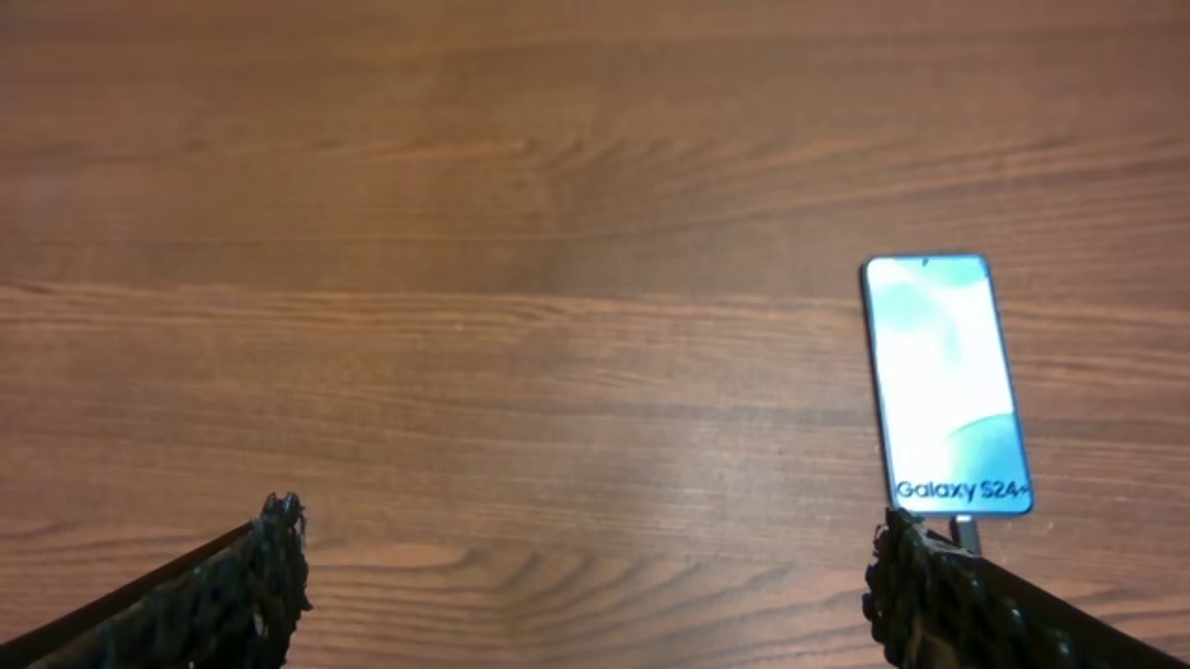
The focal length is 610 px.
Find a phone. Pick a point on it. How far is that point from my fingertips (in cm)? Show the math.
Where the fingertips would meet: pixel (590, 549), depth ≈ 9.5 cm
Phone: pixel (956, 461), depth ≈ 34.1 cm
Ahead = object depth − fingertip depth = 34.1 − 9.5 = 24.6 cm
Right of the fingertips ≈ 20.6 cm
Down from the fingertips ≈ 3.8 cm
Distance = √(ahead² + right² + down²) = √(24.6² + 20.6² + 3.8²) = 32.3 cm
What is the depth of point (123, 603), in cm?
6.4
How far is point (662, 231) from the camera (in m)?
0.41
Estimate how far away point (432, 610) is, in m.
0.35
